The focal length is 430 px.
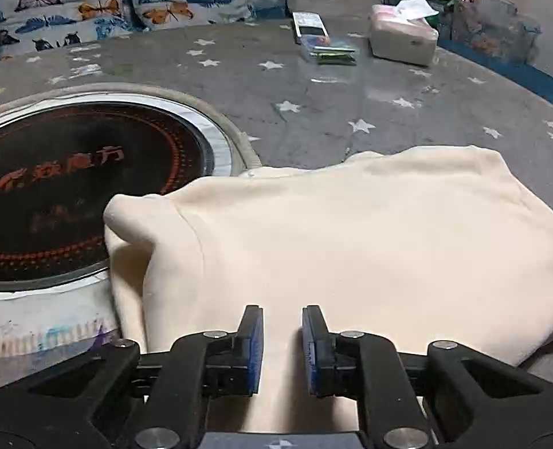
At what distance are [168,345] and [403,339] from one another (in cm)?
9.3

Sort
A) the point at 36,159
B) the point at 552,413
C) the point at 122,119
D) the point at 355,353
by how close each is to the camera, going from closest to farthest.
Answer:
1. the point at 552,413
2. the point at 355,353
3. the point at 36,159
4. the point at 122,119

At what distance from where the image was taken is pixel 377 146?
33.3 centimetres

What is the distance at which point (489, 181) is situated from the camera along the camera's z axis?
26.3 centimetres

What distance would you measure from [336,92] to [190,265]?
30.5 centimetres

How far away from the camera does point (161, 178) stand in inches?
11.20

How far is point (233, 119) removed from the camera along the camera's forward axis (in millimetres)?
351

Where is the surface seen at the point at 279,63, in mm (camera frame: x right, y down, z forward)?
(3, -188, 474)

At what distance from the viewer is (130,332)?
17.0 cm

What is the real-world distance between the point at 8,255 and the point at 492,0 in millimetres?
2289

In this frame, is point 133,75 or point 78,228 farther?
point 133,75

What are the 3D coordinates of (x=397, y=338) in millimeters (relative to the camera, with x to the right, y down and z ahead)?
(49, 47, 165)

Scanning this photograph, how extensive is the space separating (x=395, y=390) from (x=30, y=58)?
0.595 meters

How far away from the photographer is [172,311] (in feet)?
0.525

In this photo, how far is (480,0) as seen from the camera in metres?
1.786

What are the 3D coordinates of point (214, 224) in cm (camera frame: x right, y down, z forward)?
(-3.0, 0.0, 20.3)

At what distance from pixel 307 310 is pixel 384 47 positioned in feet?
1.599

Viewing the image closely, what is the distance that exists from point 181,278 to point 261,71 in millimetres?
340

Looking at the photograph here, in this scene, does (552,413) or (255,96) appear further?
(255,96)

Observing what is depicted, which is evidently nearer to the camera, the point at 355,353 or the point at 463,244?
the point at 355,353

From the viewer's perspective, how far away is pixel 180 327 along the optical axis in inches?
6.18

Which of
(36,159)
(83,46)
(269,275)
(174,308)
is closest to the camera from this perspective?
(174,308)

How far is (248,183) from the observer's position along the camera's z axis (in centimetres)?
22.6
